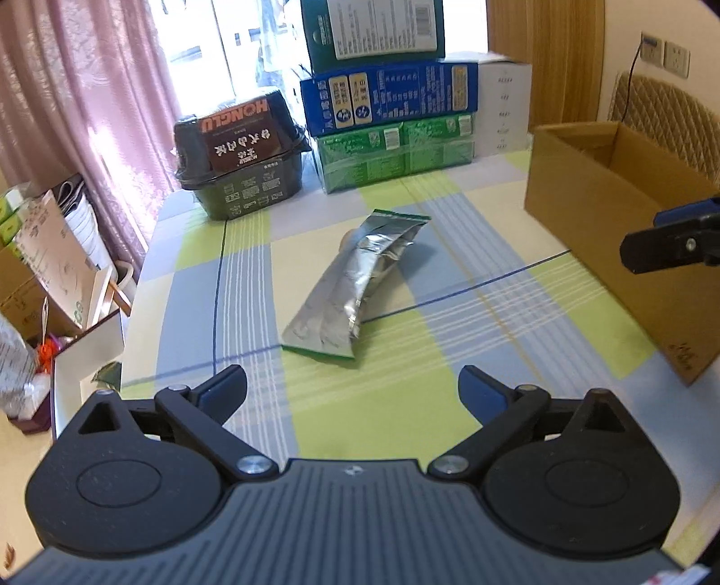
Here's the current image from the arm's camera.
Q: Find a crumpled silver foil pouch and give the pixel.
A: [357, 281]
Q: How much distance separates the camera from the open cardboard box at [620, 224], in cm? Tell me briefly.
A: From the lens, the open cardboard box at [620, 224] is about 26.2 cm away.
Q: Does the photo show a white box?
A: Yes.
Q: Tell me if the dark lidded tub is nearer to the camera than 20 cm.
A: No.
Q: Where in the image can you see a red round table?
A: I can't see the red round table here.
